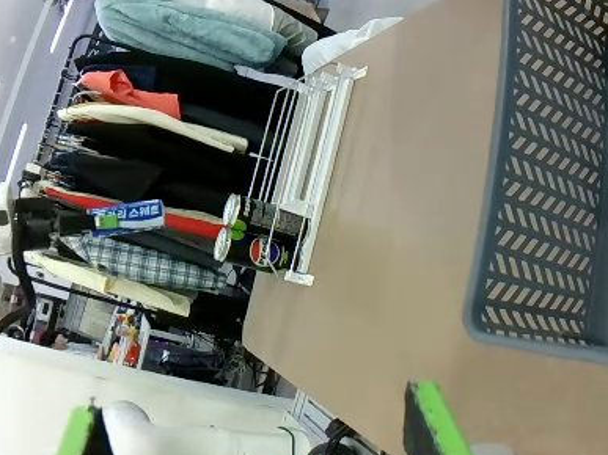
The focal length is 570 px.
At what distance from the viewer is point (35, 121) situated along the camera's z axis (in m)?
4.650

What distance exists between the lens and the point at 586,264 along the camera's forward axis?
41.3cm

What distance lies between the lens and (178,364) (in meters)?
2.807

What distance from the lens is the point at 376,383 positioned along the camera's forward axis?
2.165 ft

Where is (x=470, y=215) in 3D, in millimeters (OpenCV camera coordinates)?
(176, -12, 583)

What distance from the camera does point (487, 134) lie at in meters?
0.589

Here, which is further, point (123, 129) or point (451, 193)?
point (123, 129)

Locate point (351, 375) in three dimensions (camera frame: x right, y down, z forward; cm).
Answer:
(6.2, 19.1, 71.7)

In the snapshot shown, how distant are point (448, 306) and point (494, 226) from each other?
8.92 inches

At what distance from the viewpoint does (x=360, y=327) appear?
72.8cm

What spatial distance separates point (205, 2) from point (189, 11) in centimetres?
6.2

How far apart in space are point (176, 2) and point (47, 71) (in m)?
3.600

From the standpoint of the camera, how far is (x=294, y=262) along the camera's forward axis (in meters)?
0.966

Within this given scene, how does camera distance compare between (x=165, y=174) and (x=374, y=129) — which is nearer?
(x=374, y=129)

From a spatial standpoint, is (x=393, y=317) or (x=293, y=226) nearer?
(x=393, y=317)

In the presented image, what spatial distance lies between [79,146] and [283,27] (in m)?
0.785

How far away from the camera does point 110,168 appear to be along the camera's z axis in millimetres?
1532

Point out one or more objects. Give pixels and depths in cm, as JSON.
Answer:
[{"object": "basket", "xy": [522, 137], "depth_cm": 38.4}]
